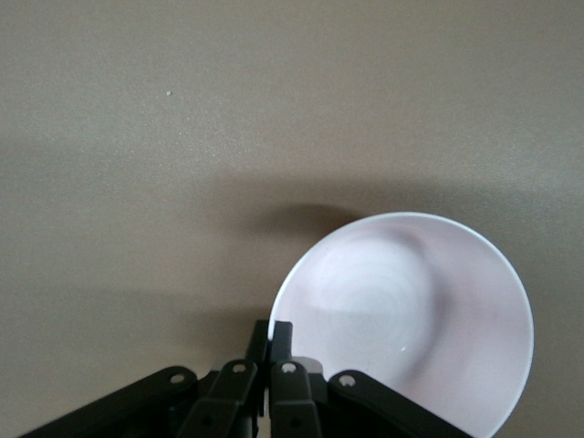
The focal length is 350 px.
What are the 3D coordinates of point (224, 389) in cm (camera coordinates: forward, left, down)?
(10.9, 2.2, 5.1)

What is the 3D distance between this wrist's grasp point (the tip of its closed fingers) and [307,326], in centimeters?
2.6

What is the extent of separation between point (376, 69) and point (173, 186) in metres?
0.12

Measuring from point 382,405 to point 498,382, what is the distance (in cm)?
8.7

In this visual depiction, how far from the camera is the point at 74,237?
18.2 centimetres

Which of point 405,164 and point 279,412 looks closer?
point 279,412

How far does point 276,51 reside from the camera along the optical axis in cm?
17.4

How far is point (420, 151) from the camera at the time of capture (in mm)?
181

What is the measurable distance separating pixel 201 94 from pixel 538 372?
0.780 ft

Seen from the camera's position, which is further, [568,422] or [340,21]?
[568,422]

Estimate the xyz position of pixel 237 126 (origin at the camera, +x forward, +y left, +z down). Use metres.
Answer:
(0.177, 0.029, -0.049)

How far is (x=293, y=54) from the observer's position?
17.4cm

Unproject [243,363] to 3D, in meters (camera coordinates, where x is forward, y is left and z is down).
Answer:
(0.124, 0.018, 0.049)

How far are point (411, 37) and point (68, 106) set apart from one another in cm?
17.4

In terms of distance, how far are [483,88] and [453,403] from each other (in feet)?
0.51

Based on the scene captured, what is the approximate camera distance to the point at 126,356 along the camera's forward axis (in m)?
0.19

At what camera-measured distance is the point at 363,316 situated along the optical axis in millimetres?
187

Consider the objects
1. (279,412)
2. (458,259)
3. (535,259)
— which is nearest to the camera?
(279,412)

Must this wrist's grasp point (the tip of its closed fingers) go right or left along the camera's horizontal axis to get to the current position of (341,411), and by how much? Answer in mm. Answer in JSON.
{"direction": "right", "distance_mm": 24}

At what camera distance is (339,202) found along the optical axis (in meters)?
0.18

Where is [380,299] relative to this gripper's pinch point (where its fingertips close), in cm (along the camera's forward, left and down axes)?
(2.1, -5.6, -2.2)

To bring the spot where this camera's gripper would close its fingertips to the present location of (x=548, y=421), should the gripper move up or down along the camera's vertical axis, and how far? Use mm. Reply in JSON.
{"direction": "down", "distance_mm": 51}

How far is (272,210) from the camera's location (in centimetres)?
18.3

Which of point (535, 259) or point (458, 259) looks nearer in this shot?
point (458, 259)

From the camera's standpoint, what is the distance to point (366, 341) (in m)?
0.19

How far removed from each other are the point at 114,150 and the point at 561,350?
0.867 feet

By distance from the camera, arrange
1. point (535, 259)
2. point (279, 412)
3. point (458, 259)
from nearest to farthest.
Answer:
point (279, 412), point (458, 259), point (535, 259)
